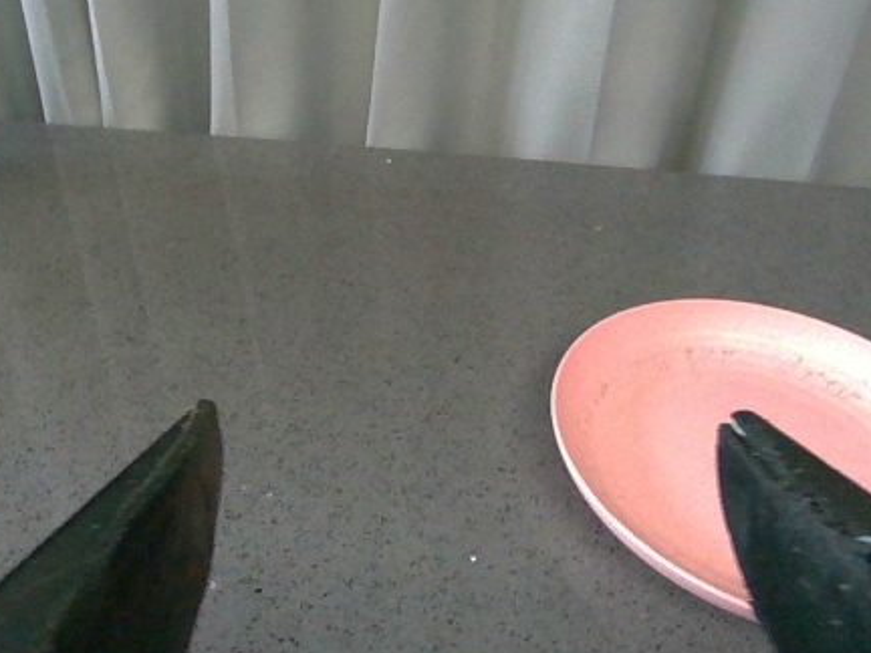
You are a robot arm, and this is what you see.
How far is it from the fingertips to the plate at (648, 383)? Use cm.
39.5 centimeters

